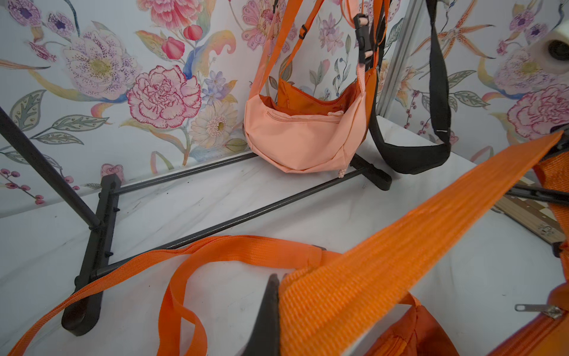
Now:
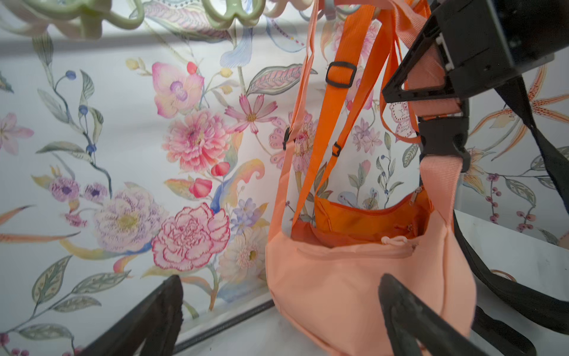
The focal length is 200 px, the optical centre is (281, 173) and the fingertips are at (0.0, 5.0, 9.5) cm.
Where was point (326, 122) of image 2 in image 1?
[293, 2]
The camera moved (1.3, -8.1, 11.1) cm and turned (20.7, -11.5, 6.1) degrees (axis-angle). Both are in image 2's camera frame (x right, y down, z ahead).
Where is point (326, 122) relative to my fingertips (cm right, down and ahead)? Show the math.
In image 1: (293, 2)
Lens distortion: small, but non-square pixels can throw off triangulation
Depth ≈ 30.7 cm
Right of the camera ≈ 6.8 cm
Down from the camera ≈ -7.4 cm
Offset = (right, down, depth) - fingertips = (6.8, -7.4, 30.7) - (0.0, 5.0, 9.5) = (6.8, -12.4, 21.2) cm
Between the fingers? no
